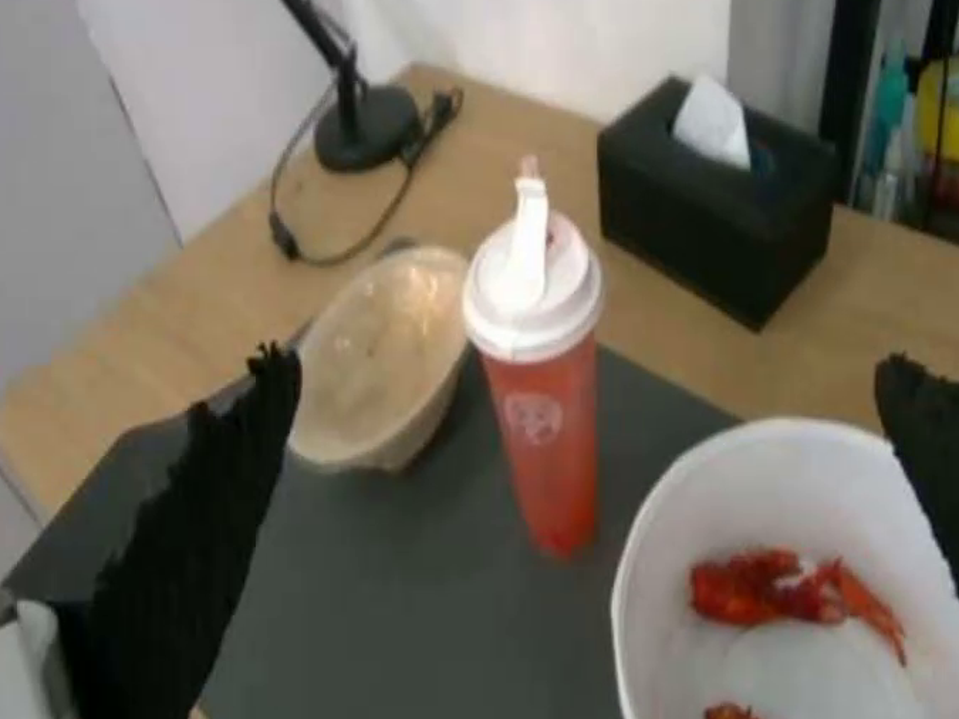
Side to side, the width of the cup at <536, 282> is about 7 cm.
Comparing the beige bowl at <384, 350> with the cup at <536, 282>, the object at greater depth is the beige bowl.
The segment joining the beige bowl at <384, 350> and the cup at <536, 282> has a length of 28 cm.
